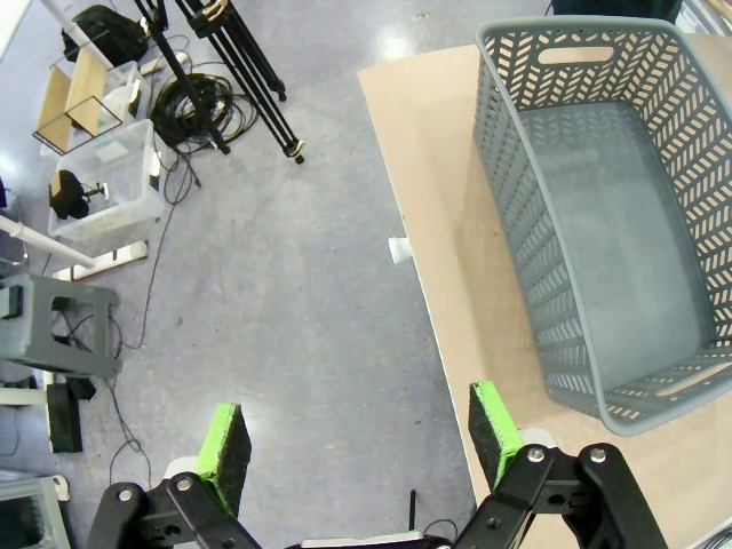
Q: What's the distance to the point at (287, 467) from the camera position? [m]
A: 1.167 metres
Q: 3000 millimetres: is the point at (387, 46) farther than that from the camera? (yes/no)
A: no
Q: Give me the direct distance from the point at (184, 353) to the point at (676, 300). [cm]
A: 134.7 centimetres
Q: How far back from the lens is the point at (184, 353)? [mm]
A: 1286 millimetres
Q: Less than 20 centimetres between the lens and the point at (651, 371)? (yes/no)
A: no
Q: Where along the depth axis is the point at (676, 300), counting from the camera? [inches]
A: 12.5 inches
